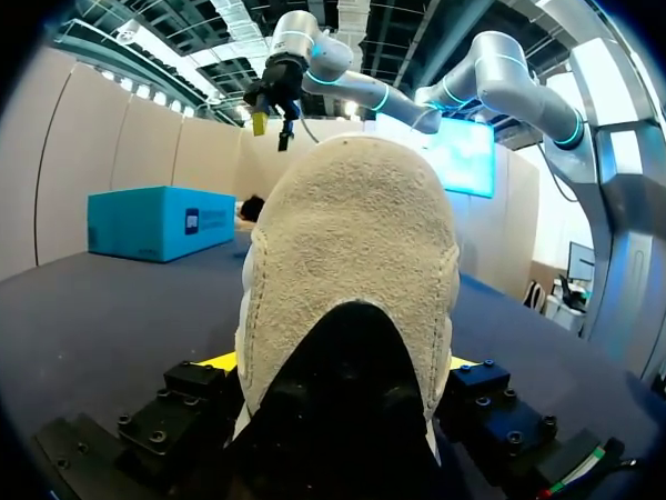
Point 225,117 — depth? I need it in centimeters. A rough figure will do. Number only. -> 464
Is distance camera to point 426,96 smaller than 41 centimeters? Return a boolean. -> False
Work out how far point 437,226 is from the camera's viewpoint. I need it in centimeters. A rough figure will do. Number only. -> 6
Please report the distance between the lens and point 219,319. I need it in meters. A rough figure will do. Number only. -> 0.20
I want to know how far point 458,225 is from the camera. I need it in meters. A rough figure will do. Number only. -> 1.99
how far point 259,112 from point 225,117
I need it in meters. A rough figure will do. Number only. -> 5.83
